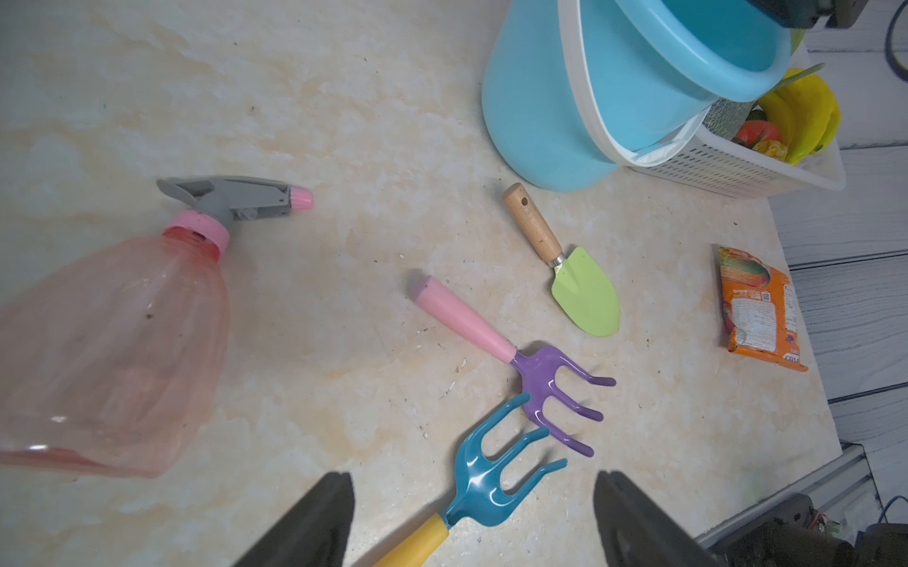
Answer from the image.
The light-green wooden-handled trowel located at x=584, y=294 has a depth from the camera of 342 mm.
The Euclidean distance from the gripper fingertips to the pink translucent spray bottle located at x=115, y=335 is 169 mm.
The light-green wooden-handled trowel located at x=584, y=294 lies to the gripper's right.
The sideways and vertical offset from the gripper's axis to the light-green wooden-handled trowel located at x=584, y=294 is 129 mm to the right and 61 mm down.
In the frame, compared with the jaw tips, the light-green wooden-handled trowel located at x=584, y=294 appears higher.
